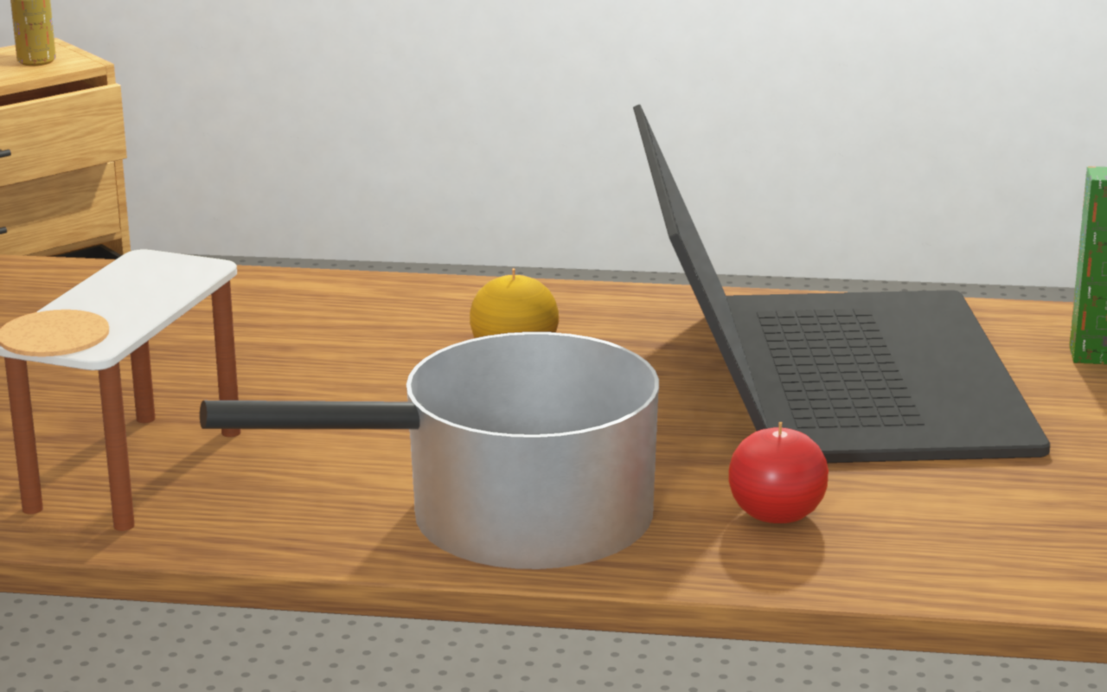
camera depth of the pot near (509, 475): 163 centimeters
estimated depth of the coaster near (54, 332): 169 centimeters
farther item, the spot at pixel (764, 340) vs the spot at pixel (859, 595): The spot at pixel (764, 340)
